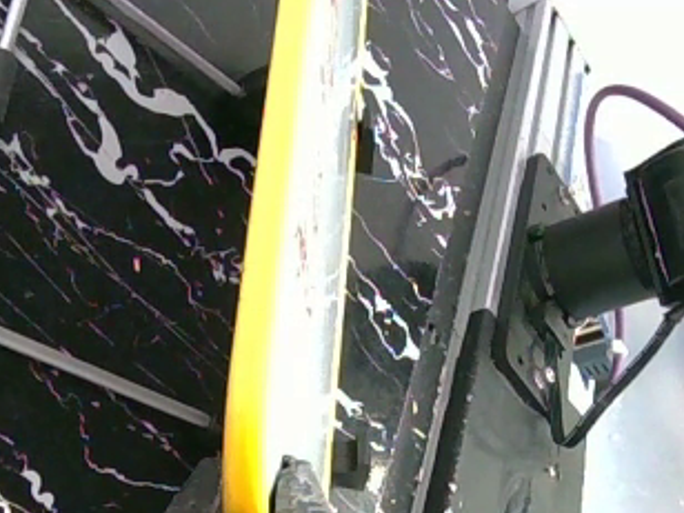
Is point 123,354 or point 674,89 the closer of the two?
point 123,354

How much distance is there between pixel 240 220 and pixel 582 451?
291mm

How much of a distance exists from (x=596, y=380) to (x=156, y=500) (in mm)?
387

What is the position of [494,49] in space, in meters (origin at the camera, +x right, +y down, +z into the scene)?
(0.106, -0.144, 0.648)

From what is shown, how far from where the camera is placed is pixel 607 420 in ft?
1.914

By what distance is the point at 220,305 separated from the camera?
33.0cm

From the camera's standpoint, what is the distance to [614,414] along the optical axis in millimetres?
597

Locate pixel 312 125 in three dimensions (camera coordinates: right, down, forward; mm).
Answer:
(-5, -20, 141)

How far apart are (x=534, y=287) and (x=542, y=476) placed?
0.377ft

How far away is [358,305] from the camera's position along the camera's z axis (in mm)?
405

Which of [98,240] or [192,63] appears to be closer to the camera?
[98,240]

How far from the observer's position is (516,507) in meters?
0.452

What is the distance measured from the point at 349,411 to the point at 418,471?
0.059 m

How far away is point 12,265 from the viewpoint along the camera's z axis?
26.1 centimetres

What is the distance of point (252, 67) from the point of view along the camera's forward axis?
400mm

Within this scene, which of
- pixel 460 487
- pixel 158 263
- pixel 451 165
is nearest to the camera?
pixel 158 263

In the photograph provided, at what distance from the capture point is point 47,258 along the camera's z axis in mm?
273

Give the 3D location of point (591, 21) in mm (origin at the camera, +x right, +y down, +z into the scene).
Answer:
(212, -199, 797)

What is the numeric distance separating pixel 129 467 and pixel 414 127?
0.976 ft

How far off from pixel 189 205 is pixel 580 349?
330 mm

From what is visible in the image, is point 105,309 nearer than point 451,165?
Yes

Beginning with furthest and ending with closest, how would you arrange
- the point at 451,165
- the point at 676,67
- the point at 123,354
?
1. the point at 676,67
2. the point at 451,165
3. the point at 123,354

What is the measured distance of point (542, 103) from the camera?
677 mm
